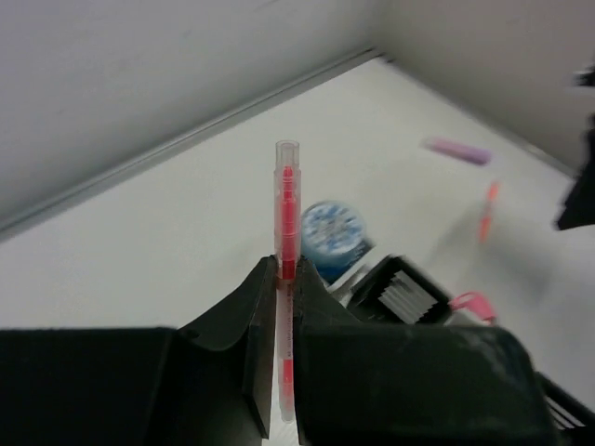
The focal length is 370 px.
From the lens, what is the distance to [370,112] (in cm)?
68.5

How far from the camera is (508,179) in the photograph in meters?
0.62

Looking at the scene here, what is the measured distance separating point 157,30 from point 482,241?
1.821ft

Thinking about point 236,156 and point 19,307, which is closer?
point 19,307

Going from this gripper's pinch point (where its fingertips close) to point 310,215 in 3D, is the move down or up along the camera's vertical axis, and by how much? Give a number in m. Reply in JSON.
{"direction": "up", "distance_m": 0.027}

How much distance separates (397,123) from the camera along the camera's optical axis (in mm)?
676

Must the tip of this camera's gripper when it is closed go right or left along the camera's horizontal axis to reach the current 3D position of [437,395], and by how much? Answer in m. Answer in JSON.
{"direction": "right", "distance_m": 0.018}

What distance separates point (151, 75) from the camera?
53.2 cm

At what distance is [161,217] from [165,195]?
0.128ft

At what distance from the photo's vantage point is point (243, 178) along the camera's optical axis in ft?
1.82

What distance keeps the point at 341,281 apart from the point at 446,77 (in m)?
0.67

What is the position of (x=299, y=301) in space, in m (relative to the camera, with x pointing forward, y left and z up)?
(0.098, 0.000, -0.021)

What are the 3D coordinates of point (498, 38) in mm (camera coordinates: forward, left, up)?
(708, -388, 363)

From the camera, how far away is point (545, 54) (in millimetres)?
671

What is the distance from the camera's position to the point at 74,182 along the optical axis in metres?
0.54

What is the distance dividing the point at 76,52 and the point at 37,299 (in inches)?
11.83

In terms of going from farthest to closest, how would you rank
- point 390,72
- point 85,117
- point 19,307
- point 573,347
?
point 390,72 → point 85,117 → point 573,347 → point 19,307

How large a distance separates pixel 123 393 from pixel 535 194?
0.71 metres

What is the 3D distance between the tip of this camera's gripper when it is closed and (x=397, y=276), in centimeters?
27.8

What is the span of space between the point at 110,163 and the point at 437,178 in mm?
529

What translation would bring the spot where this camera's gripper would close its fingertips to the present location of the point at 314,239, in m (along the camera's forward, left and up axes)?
(0.192, -0.020, 0.004)

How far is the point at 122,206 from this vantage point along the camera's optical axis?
50.1 centimetres

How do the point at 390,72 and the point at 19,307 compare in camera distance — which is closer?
the point at 19,307

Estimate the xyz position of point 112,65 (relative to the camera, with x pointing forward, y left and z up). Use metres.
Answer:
(0.484, 0.253, 0.212)

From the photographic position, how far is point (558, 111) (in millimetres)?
706

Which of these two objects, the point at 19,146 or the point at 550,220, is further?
the point at 550,220

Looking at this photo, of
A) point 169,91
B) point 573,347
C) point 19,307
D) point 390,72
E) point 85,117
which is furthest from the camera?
point 390,72
